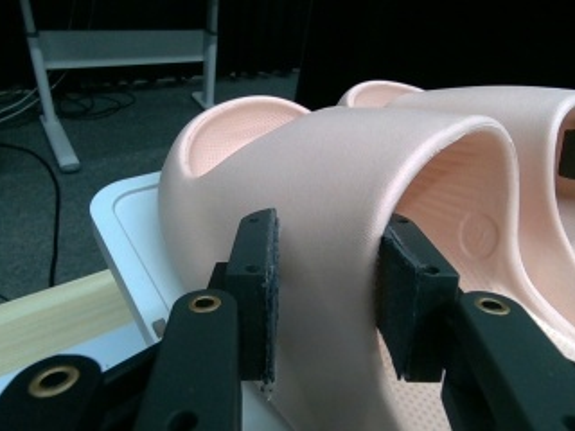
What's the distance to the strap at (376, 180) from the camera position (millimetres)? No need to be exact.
Around 91 millimeters.

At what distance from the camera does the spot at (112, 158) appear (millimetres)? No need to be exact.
Its depth is about 1601 millimeters.

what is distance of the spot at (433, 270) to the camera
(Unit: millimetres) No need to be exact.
The spot at (433, 270) sits about 75 millimeters away.

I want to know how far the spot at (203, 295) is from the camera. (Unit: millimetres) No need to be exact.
Close to 71 millimeters.

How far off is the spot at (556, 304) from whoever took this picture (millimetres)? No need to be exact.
Depth: 150 millimeters.

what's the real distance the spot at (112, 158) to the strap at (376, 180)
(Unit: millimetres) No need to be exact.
It's about 1697 millimeters.

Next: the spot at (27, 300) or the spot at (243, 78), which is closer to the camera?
It's the spot at (27, 300).

